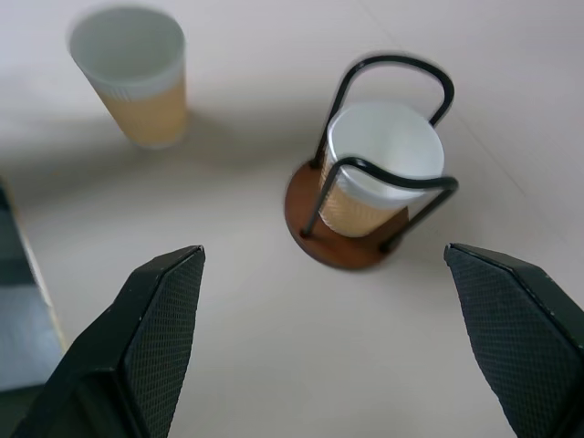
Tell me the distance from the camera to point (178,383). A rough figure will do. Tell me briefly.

Depth: 0.08 meters.

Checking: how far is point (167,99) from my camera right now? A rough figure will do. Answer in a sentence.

Point (167,99) sits about 0.25 meters away.

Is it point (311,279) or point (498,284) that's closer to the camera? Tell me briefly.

Looks like point (498,284).

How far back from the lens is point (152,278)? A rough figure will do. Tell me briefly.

Approximately 0.07 meters.

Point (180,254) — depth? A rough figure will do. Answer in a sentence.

It's roughly 0.09 meters from the lens.

